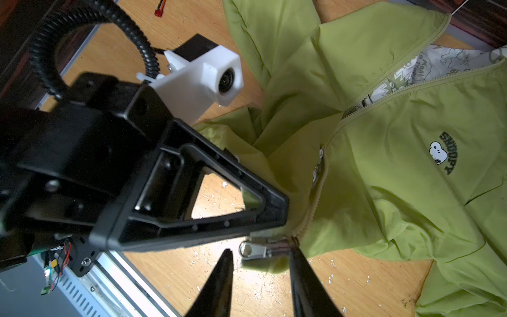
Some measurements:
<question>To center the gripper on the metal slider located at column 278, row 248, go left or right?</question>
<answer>right</answer>
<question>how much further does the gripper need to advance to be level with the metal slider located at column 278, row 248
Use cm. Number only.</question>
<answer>1.1</answer>
